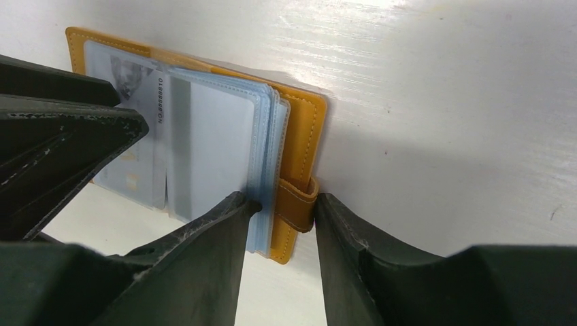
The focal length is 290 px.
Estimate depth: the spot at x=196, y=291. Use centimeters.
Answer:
The depth is 7.0 centimeters.
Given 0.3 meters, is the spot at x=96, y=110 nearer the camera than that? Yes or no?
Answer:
Yes.
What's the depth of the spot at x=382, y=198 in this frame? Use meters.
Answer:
The depth is 0.142 meters.
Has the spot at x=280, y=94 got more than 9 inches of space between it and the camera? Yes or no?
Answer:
No.
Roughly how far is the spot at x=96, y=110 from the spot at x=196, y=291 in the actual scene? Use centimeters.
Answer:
Looks like 10.1 centimeters.
